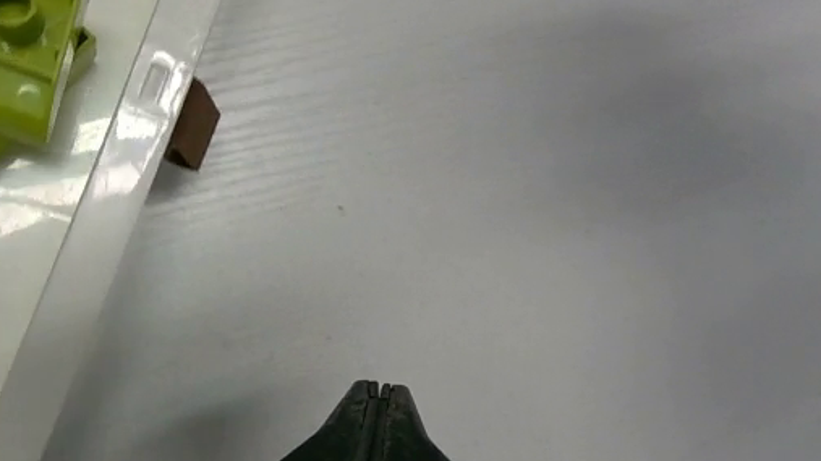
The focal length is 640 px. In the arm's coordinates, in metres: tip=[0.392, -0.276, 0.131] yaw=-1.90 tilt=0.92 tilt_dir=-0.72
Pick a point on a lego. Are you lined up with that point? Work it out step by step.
Lego: pixel (4, 4)
Spot straight below the gripper: (264, 353)
Offset right in the image ~ -0.082 m
Offset up in the image ~ 0.106 m
Image right, in the arm's axes = (cos(yaw), sin(yaw)) = (cos(-1.90), sin(-1.90)) = (-0.323, -0.946)
Image up, in the arm's axes = (-sin(yaw), cos(yaw)) = (0.946, -0.323)
Move = offset right * image right + offset up * image up = -0.082 * (-0.323, -0.946) + 0.106 * (0.946, -0.323) = (0.127, 0.043) m
New position = tip + move = (0.392, -0.276) + (0.127, 0.043) = (0.519, -0.233) m
Length of the move = sqrt(0.127**2 + 0.043**2) = 0.134 m
Lined up (within 0.02 m)? 0.134 >= 0.02, so no
